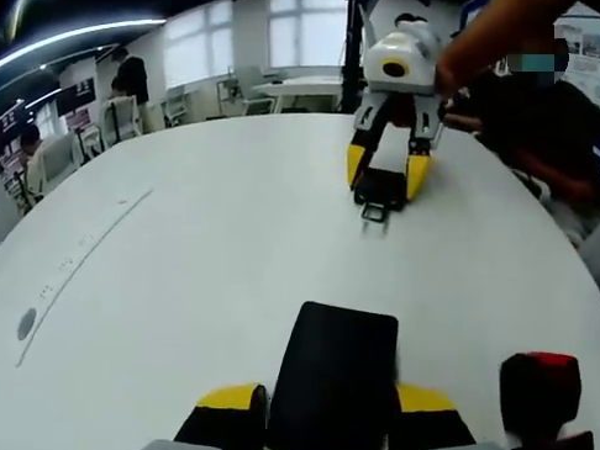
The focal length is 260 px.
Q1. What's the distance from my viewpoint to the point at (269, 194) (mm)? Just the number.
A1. 297

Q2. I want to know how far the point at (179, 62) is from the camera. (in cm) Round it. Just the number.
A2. 348

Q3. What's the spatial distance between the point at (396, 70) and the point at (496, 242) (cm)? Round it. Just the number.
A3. 20

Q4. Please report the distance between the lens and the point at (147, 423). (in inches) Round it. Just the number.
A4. 4

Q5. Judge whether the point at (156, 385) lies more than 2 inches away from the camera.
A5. yes

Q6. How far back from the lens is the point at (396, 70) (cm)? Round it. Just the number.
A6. 23

